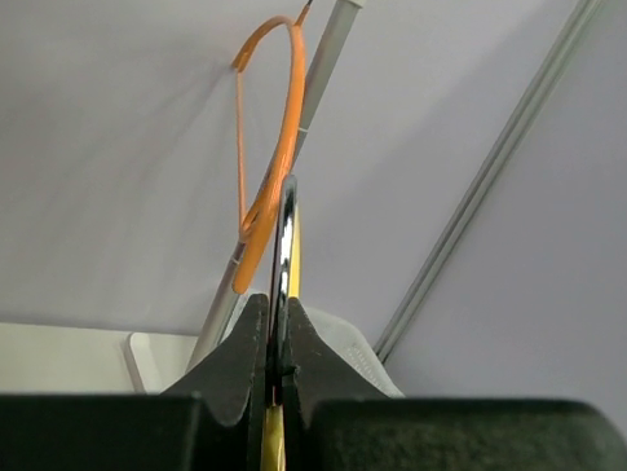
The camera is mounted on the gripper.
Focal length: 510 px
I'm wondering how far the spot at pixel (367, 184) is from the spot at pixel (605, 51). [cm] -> 47.8 cm.
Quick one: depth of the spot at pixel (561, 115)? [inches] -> 36.8 in.
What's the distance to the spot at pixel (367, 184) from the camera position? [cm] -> 86.3 cm.
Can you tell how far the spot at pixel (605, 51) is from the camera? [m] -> 0.901 m.
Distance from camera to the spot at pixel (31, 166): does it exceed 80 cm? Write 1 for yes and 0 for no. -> 0
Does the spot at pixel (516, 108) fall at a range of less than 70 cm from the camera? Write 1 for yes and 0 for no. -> 0
